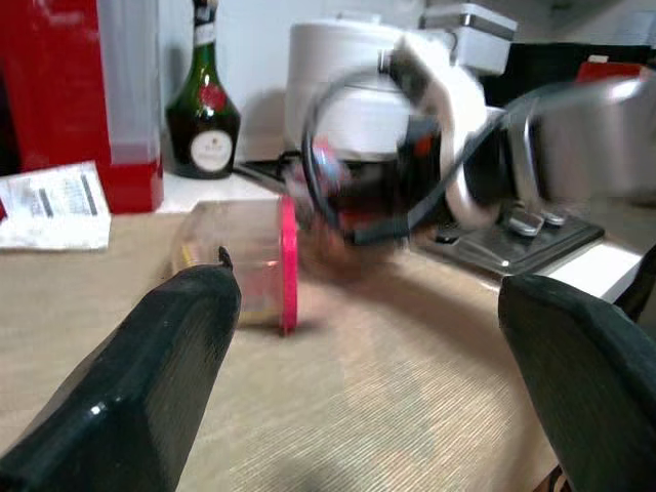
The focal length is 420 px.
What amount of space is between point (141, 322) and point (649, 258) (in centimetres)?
59.6

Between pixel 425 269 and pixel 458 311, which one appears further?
pixel 425 269

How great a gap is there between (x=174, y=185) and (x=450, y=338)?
41.8 centimetres

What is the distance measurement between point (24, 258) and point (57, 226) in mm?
55

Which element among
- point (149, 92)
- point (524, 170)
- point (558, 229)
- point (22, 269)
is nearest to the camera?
point (524, 170)

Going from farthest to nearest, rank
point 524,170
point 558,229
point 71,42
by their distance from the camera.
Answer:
point 558,229 > point 71,42 > point 524,170

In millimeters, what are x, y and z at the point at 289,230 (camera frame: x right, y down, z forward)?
(-22, -10, 234)

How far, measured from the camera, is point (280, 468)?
0.155 meters

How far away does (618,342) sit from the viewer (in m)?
0.064

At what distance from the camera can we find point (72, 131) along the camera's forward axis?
1.146 ft

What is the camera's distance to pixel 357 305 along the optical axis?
27.4 centimetres

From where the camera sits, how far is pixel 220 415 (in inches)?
6.82

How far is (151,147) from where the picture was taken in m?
0.410

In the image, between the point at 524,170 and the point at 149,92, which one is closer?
the point at 524,170

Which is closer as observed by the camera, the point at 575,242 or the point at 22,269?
the point at 22,269

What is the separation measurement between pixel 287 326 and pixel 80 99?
0.900 feet

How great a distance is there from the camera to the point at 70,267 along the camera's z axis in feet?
0.934

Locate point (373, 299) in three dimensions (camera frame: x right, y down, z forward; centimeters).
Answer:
(3.1, 3.6, 28.5)

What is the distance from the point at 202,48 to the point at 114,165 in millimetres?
240

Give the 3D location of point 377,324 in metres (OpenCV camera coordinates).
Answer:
(0.030, 0.048, 0.256)

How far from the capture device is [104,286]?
0.265m

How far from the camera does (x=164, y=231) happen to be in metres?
0.370

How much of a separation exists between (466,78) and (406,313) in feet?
0.484
